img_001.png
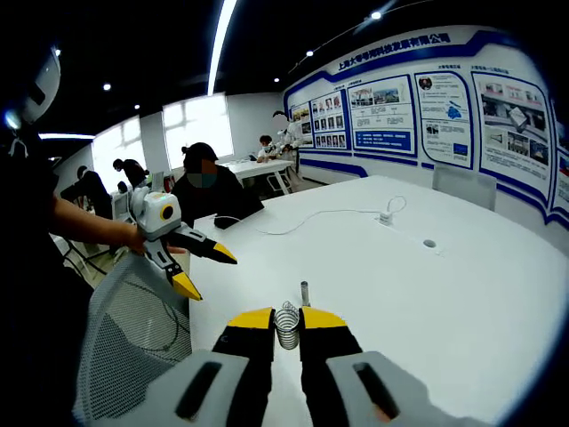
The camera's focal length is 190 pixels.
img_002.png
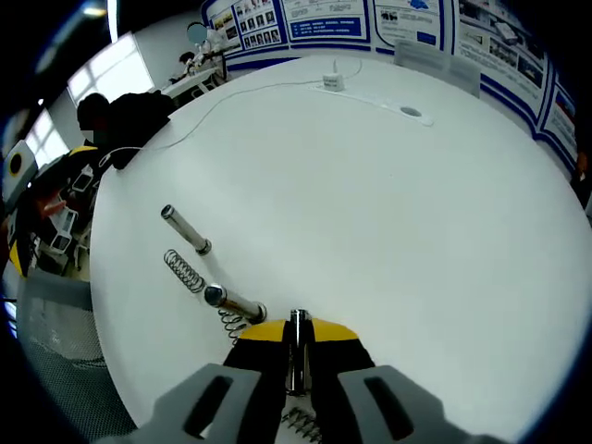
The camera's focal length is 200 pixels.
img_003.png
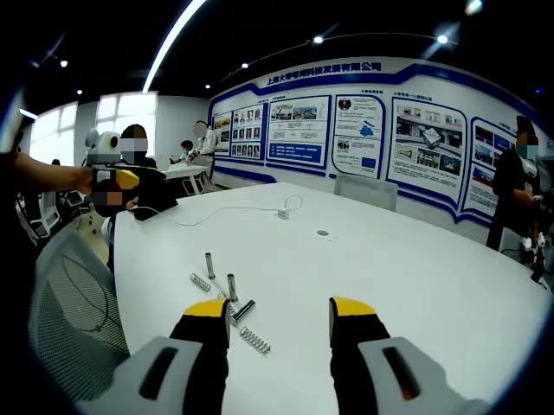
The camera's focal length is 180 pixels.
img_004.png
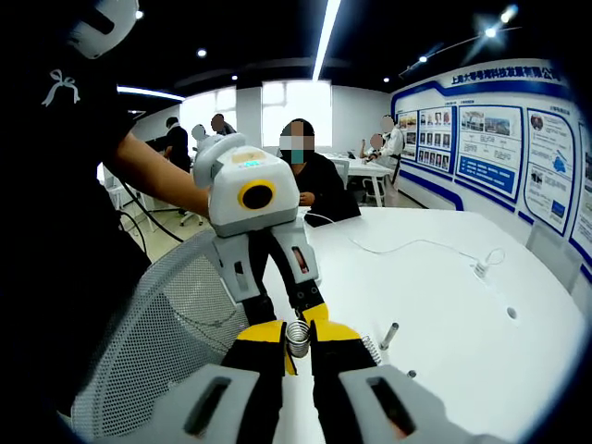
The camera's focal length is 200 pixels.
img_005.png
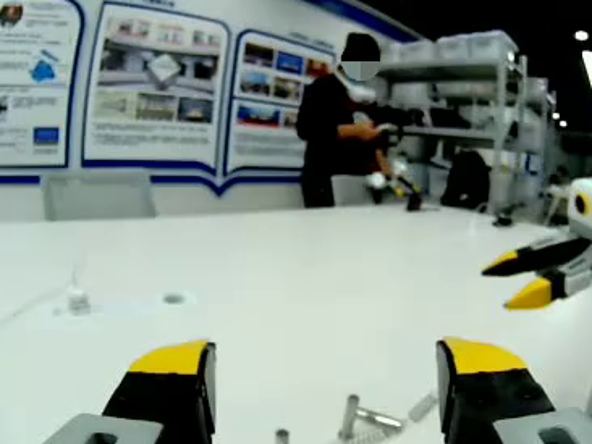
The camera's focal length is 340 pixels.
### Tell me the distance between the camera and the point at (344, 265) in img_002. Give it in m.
0.14 m

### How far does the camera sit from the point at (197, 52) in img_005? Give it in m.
2.06 m

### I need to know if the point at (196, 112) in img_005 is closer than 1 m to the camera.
No

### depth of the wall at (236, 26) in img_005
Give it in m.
2.17 m

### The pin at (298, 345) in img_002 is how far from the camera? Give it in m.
0.10 m

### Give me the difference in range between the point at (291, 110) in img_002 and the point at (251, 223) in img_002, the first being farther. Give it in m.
0.12 m

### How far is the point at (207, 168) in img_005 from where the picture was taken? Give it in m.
2.35 m

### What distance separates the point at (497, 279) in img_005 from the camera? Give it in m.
0.74 m

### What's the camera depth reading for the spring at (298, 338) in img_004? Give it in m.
0.11 m

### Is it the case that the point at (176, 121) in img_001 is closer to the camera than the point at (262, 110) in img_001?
Yes

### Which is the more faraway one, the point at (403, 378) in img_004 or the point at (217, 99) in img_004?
The point at (217, 99) in img_004

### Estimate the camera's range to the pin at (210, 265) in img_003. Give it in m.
0.34 m

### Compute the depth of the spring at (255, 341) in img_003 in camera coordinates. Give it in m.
0.22 m

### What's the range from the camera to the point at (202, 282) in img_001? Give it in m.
0.40 m

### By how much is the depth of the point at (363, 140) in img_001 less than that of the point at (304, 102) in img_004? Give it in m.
1.33 m

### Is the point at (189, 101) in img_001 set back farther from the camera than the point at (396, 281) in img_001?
Yes

